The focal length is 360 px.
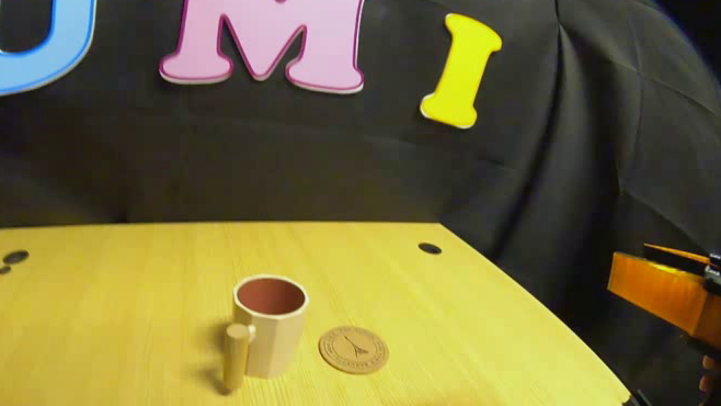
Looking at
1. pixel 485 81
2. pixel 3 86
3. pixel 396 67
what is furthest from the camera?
pixel 485 81

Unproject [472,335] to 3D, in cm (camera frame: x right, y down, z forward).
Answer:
(18.5, 21.0, 48.7)

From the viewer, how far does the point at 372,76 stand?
65.5 centimetres

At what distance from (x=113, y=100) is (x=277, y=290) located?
456 mm

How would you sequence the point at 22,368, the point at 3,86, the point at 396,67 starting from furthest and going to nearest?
1. the point at 396,67
2. the point at 3,86
3. the point at 22,368

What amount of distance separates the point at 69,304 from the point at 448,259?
708 millimetres

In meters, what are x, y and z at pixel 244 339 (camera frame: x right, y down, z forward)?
(-0.094, 0.132, 0.265)

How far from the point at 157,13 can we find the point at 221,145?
0.303m

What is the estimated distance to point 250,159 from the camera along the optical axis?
632 millimetres

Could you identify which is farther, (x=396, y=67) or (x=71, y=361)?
(x=396, y=67)

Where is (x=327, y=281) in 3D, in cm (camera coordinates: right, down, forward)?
(-5.1, 14.2, 55.0)

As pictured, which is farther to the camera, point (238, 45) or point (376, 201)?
point (376, 201)

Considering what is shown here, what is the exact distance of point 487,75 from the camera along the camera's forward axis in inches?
30.03

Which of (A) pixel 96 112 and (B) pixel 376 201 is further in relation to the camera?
(B) pixel 376 201

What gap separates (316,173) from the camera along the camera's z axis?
703mm

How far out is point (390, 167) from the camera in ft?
2.522

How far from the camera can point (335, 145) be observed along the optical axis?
0.692 metres

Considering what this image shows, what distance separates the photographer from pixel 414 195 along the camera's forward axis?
0.833 m

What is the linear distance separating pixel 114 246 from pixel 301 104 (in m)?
0.451

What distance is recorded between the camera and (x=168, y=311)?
0.382 m

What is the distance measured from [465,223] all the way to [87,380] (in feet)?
2.972

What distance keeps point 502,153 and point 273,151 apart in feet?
1.964

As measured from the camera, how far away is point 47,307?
1.004 feet
